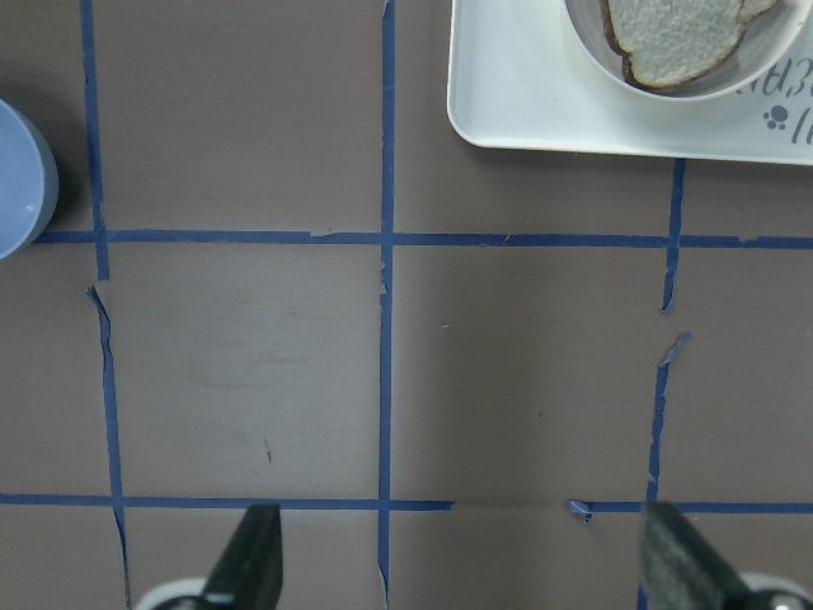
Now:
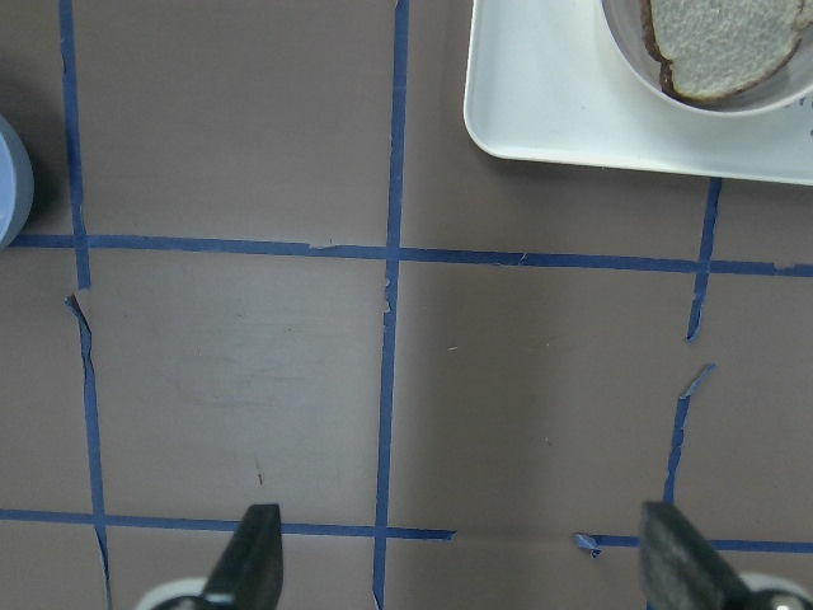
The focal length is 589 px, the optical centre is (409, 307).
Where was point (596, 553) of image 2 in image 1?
[588, 517]
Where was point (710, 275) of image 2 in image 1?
[680, 249]
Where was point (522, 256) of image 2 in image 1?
[506, 237]
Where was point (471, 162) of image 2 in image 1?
[456, 152]
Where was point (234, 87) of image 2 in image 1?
[239, 91]
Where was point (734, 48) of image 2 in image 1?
[686, 40]
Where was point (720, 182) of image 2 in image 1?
[684, 162]
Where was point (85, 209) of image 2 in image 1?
[105, 206]
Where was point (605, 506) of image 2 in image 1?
[595, 472]
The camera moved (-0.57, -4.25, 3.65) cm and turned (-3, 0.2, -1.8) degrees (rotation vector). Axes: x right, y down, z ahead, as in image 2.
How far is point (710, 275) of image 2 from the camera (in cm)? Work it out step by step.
Same point in image 1: (680, 249)
Lens distortion: small
Corrected for the turn = (680, 249) rotated by (3, -0.2, 1.8) degrees = (681, 226)
Shift in y = 226 - 275 = -49 px
Pixels from centre = 226 - 307 = -81 px
Depth = (focal length * move down - pixels from centre * move ahead) / shift = (589 * (-4.25) - (-81) * 3.65) / (-49) = (-2503.25 - (-295.65)) / (-49) = -2207.6 / (-49) = 45.1 cm
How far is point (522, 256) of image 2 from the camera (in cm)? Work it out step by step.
Same point in image 1: (506, 237)
Lens distortion: small
Corrected for the turn = (506, 237) rotated by (3, -0.2, 1.8) degrees = (507, 209)
Shift in y = 209 - 256 = -47 px
Pixels from centre = 209 - 307 = -98 px
Depth = (focal length * move down - pixels from centre * move ahead) / shift = (589 * (-4.25) - (-98) * 3.65) / (-47) = (-2503.25 - (-357.7)) / (-47) = -2145.55 / (-47) = 45.7 cm
